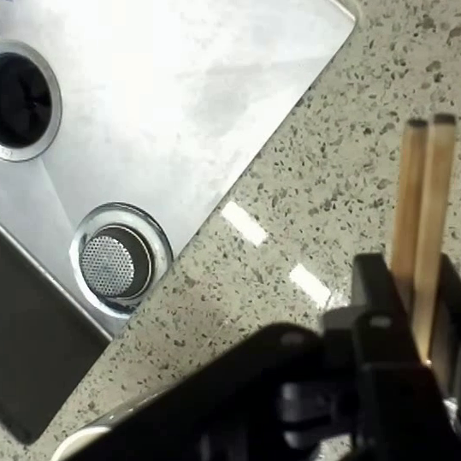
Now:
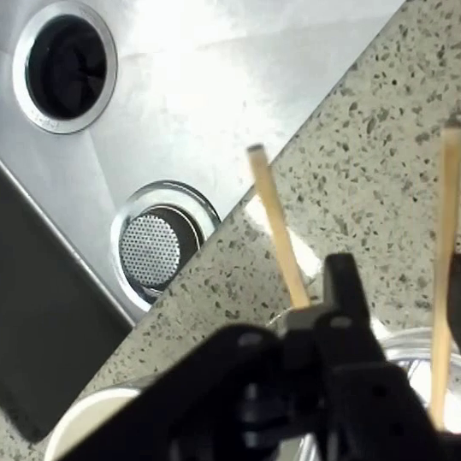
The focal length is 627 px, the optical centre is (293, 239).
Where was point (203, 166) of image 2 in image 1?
[148, 190]
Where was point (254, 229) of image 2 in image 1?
[191, 278]
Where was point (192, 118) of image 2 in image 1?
[133, 148]
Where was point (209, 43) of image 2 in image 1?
[143, 81]
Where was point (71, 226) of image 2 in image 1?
[34, 243]
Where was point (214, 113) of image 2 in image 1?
[153, 143]
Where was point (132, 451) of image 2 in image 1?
on the gripper
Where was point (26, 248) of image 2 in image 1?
out of view
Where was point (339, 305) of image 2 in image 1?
on the gripper
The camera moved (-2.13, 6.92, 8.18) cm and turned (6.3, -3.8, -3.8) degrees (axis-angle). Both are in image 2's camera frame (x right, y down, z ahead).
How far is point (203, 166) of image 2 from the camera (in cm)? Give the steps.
Match in image 1: (148, 190)
Lens distortion: small
Without the rotation = (148, 190) rotated by (-6.3, 3.8, 3.8) degrees = (193, 251)
Shift in y = 251 − 166 = 85 px
Pixels from centre = 251 − 239 = 12 px
Depth = (focal length × move down − pixels from centre × move ahead) ÷ shift = (627 × 6.92 − 12 × 8.18) ÷ 85 = (4338.84 − 98.16) ÷ 85 = 4240.68 ÷ 85 = 49.9 cm
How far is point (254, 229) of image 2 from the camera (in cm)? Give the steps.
Match in image 1: (191, 278)
Lens distortion: small
Without the rotation = (191, 278) rotated by (-6.3, 3.8, 3.8) degrees = (228, 342)
Shift in y = 342 − 229 = 113 px
Pixels from centre = 342 − 239 = 103 px
Depth = (focal length × move down − pixels from centre × move ahead) ÷ shift = (627 × 6.92 − 103 × 8.18) ÷ 113 = (4338.84 − 842.54) ÷ 113 = 3496.3 ÷ 113 = 30.9 cm
